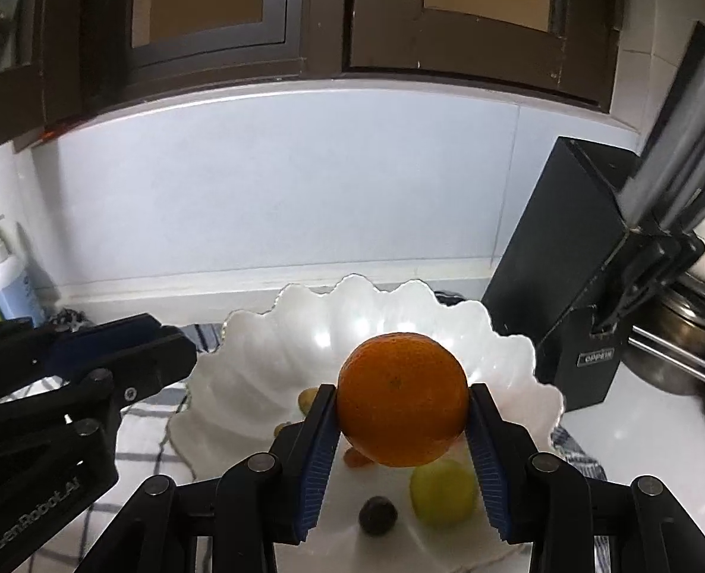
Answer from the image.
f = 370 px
Guess how far the green fruit near [443, 489] is from the lens. Report lengths in centimetres. Number only.
19.5
Guess how far the large orange near [401, 400] is from the lens. Report lengths in centimetres. Number only.
10.2
Guess how far the black knife block near [569, 266] is from the lens. Report lengths in centimetres. Number only.
23.4
Guess how far the spot at [251, 206] is from the lens. Report lengths in centimetres. Number only.
36.2
Guess how far the dark grape-like fruit near [377, 516] is from the lens. Report lengths in centimetres. Number only.
20.5
Guess how far the spot at [571, 392] is from the lens. Report lengths in centimetres. Number only.
27.6
Looking at this photo, what's the depth of the spot at [601, 326]? Report lengths in centimetres. Number only.
24.2
camera to the spot at [589, 370] distance pls
Report lengths in centimetres. Number only.
26.5
